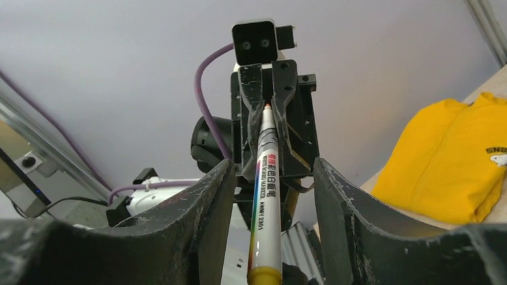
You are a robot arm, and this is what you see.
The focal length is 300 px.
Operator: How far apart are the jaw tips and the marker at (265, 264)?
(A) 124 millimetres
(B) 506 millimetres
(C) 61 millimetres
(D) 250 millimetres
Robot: (C)
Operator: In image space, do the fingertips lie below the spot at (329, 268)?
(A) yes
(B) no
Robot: (B)
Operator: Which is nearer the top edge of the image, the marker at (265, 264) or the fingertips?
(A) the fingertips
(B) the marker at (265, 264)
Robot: (A)
